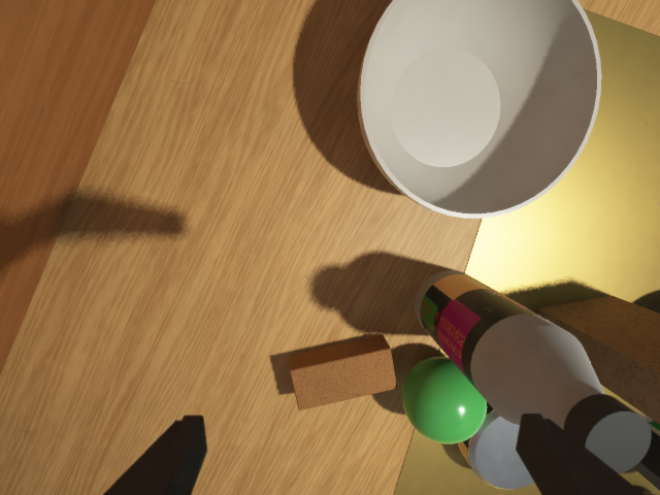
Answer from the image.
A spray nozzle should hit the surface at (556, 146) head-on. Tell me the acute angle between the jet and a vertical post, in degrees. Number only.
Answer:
77
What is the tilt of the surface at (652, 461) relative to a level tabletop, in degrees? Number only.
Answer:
90
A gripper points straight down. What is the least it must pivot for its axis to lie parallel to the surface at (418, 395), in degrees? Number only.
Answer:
25
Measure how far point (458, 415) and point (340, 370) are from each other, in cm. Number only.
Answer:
9.3
